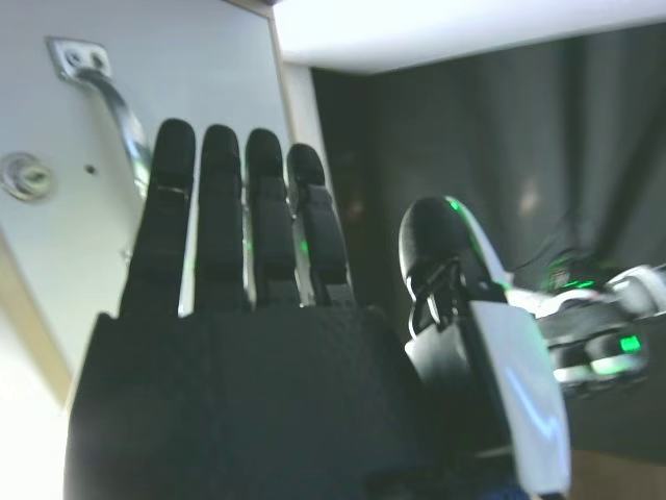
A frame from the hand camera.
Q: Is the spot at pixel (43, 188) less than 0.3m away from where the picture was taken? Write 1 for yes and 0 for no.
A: 1
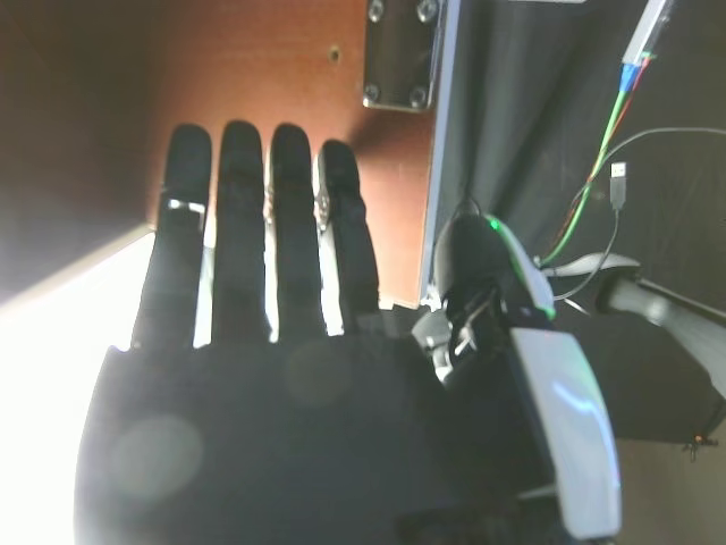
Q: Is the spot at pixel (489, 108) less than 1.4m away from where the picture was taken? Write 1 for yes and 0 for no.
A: 1
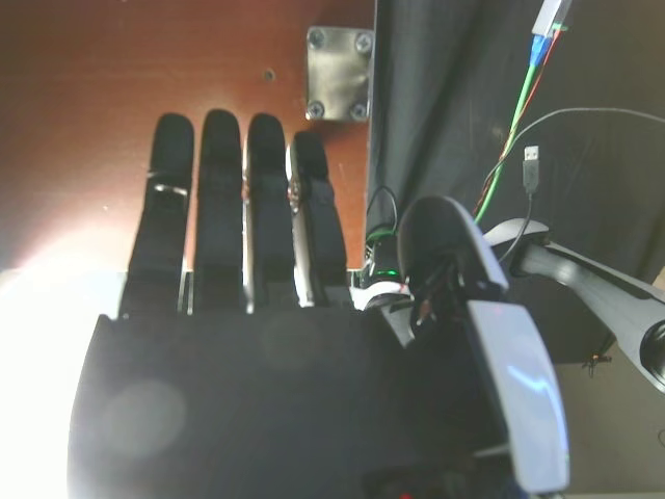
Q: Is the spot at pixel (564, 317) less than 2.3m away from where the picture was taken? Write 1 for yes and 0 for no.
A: 1
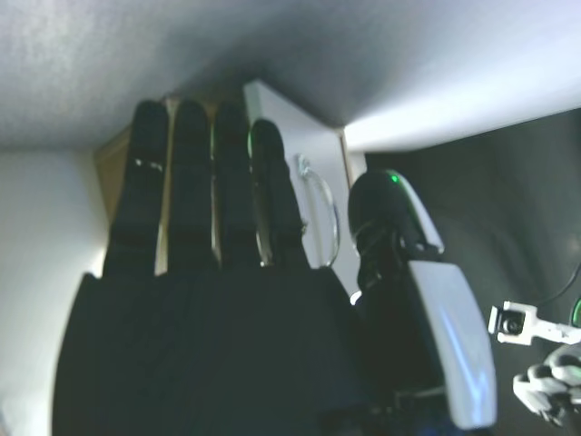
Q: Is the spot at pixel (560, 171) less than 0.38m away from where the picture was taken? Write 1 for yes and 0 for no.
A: 0
